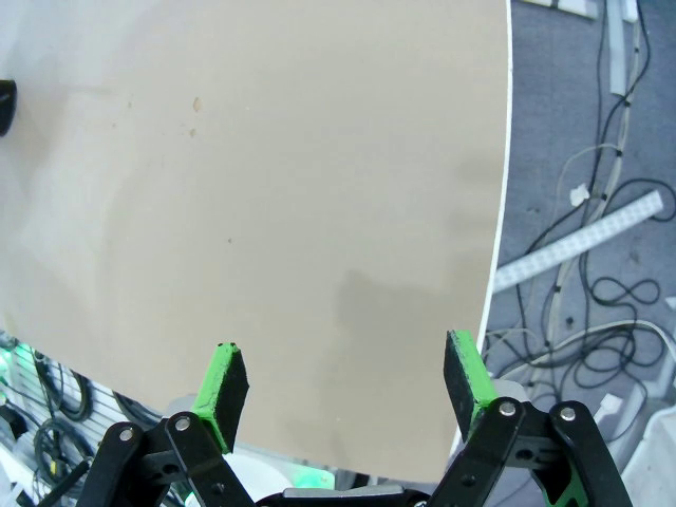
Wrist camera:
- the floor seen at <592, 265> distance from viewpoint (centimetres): 99
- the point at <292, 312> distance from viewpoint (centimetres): 28
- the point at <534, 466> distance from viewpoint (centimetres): 9
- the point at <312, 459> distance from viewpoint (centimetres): 30
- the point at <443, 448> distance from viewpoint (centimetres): 27
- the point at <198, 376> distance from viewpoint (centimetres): 32
